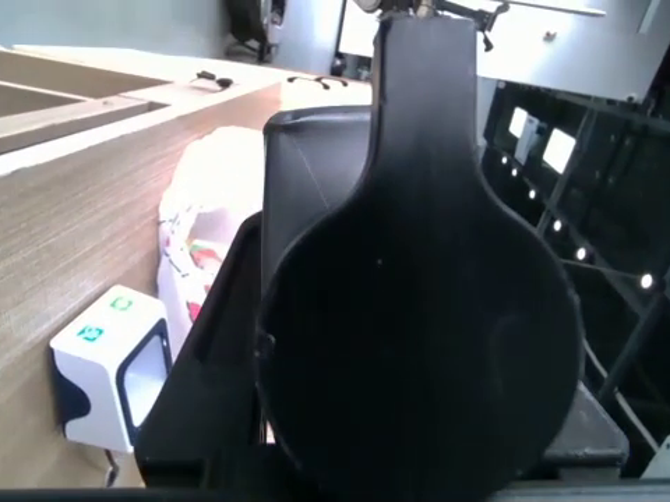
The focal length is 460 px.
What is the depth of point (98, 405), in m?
0.364
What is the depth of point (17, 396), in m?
0.334
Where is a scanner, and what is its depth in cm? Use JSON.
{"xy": [109, 375], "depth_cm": 35.0}
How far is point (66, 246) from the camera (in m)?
0.351
